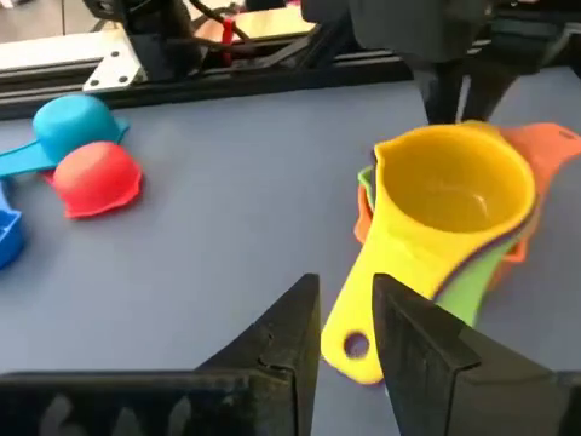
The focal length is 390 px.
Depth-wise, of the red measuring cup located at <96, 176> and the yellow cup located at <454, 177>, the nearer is the yellow cup.
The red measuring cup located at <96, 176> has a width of 5.6 cm.
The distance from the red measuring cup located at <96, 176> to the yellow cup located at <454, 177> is 24.3 cm.
